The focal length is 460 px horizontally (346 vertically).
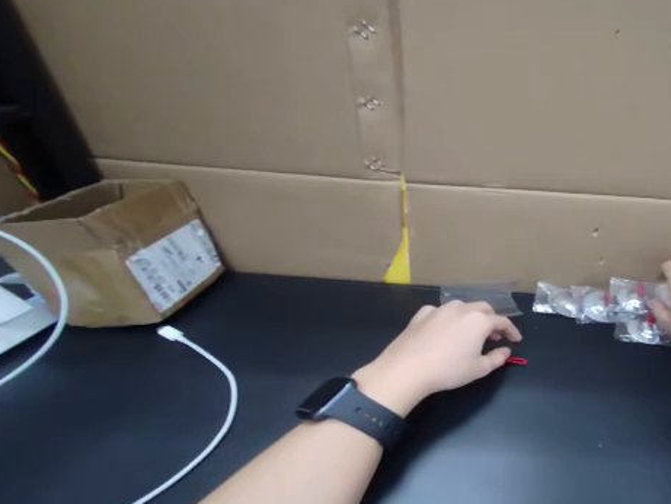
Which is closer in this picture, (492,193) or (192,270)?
(492,193)

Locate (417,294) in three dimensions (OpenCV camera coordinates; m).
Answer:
(0.101, 0.072, 0.604)

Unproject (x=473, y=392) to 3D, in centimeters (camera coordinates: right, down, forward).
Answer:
(11.7, 16.9, 39.8)

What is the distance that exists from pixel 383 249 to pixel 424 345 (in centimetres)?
24.6

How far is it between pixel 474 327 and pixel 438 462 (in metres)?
0.134

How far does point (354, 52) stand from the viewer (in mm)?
429

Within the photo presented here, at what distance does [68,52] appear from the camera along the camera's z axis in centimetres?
53.3

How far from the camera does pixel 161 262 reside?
0.553 m

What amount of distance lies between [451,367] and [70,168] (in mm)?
473

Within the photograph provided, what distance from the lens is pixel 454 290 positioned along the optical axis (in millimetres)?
531

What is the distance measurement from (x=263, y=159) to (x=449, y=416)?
0.380m

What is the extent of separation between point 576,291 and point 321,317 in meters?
0.340

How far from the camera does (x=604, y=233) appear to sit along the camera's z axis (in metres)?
0.451

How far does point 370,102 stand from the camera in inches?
17.91

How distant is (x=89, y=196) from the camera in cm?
57.9

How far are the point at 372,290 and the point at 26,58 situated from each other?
0.415 meters

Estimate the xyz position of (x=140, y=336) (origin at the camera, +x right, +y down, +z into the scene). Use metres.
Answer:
(-0.173, 0.109, 0.544)

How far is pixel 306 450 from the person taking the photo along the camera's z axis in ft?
0.946

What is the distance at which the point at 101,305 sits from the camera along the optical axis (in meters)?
0.543
